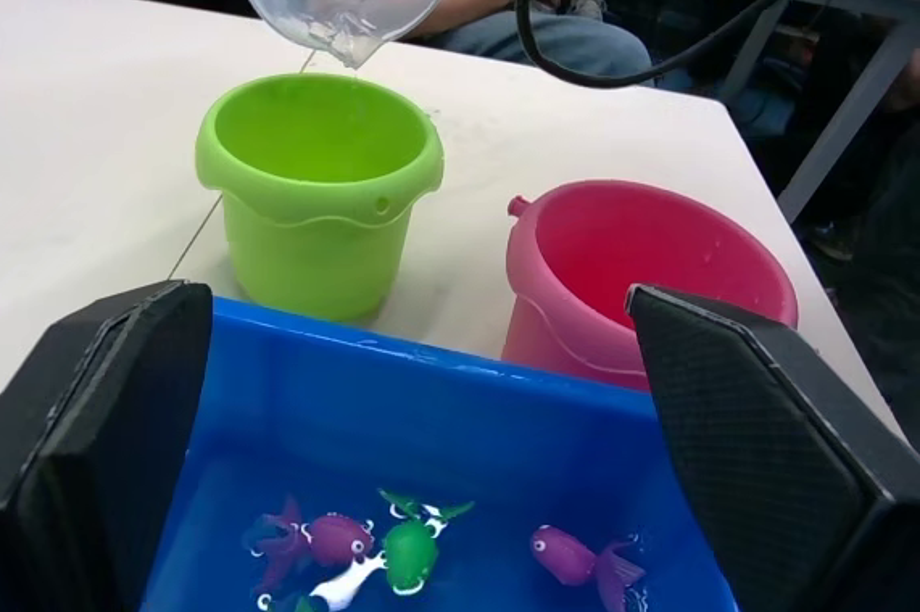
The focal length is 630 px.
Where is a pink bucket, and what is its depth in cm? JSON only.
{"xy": [567, 242], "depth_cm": 28.0}
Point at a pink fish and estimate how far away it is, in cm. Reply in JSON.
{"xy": [559, 553], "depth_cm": 21.1}
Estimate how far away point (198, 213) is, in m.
0.37
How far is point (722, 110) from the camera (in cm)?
58.5
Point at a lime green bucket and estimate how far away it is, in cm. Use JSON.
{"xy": [319, 161], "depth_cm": 33.4}
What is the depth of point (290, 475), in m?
0.23
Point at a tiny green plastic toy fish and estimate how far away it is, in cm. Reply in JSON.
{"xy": [410, 549], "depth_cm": 20.9}
